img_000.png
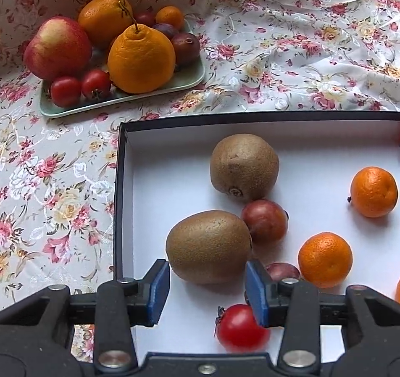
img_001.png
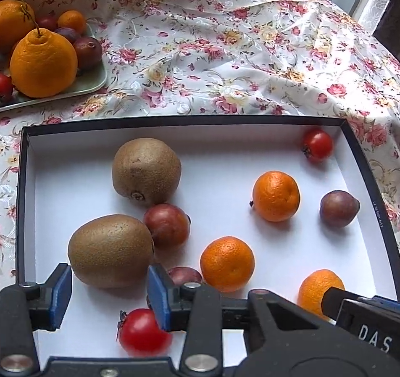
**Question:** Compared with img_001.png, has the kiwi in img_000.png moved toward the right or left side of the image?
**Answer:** right

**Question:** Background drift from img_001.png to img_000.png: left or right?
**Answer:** right

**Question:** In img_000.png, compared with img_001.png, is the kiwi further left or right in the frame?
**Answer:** right

